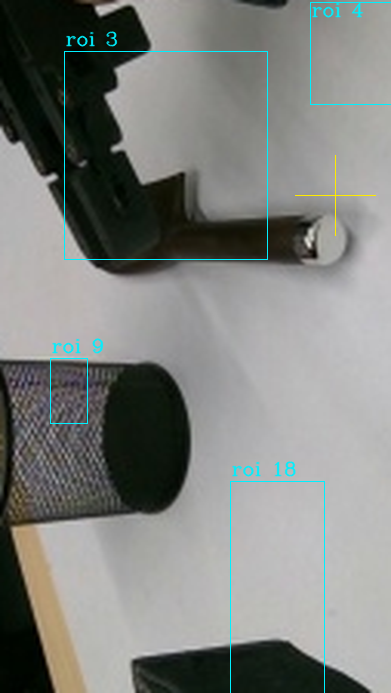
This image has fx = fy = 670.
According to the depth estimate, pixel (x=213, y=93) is 334 millimeters from the camera.
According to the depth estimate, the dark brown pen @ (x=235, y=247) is 285 millimeters from the camera.
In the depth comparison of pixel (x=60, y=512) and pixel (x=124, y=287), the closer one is pixel (x=60, y=512).
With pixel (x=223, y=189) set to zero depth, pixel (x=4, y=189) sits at 256 millimeters.
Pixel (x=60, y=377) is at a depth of 316 millimeters.
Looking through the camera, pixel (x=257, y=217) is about 304 millimeters away.
